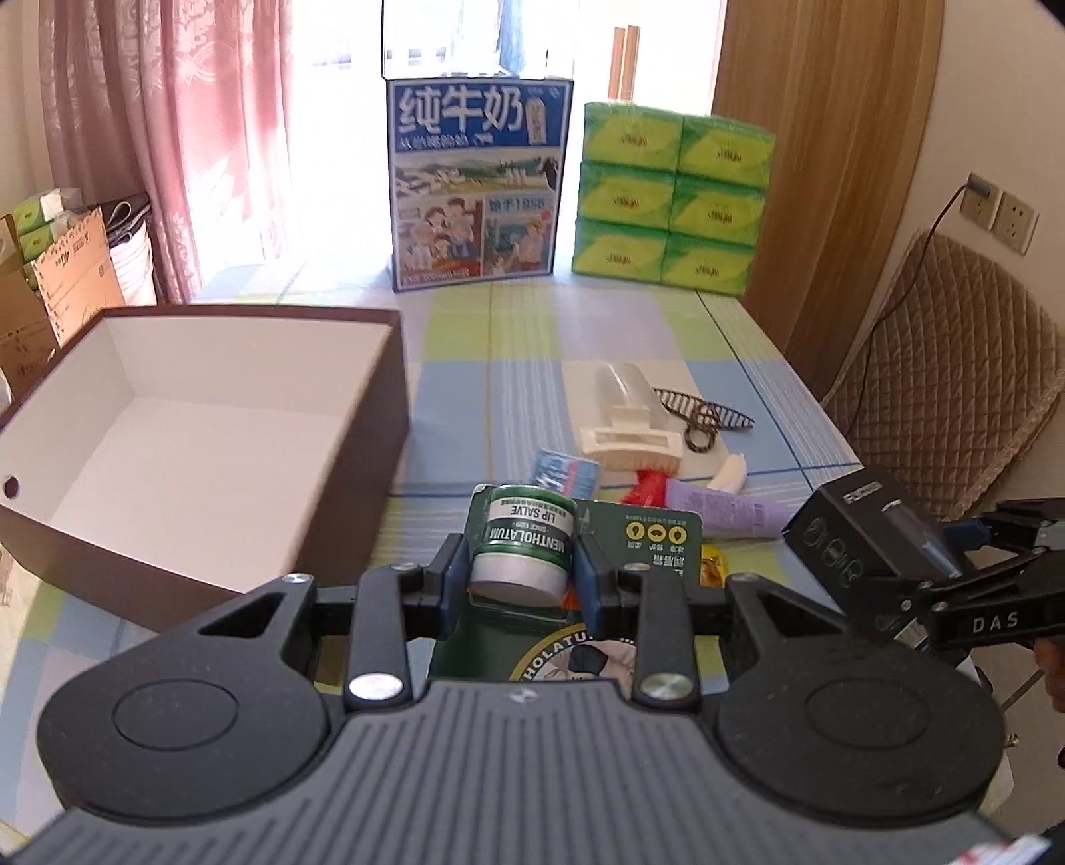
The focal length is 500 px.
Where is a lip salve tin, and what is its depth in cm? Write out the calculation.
Pixel: (523, 543)
Opposite edges: (515, 606), (533, 487)
Size in the image = sqrt((533 - 515)^2 + (606 - 487)^2) = 120 px
True size ≈ 3.3 cm
Depth = focal length * true size / size in the image = 500 * 3.3 / 120 = 13.8 cm
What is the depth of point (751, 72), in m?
0.547
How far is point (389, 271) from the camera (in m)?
0.655
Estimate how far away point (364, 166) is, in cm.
144.9
